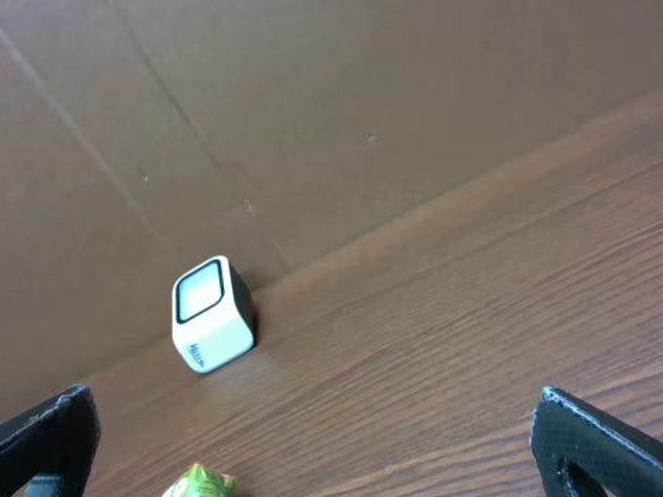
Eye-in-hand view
The surface at column 181, row 82 — depth? Answer in a sentence. The z-distance from the camera to the surface at column 181, row 82 is 56.0 cm.
From where this photo was taken, how far away is the surface at column 65, row 410? Answer in a sentence. Along the camera's viewing axis, the surface at column 65, row 410 is 8.1 cm out.
Tell me the distance from the viewpoint to the surface at column 477, row 58. Answer in a sentence. The surface at column 477, row 58 appears at a camera distance of 54.6 cm.
What's the distance from my viewpoint to the surface at column 340, row 178? Answer in a sentence. From the lens, the surface at column 340, row 178 is about 61.5 cm away.
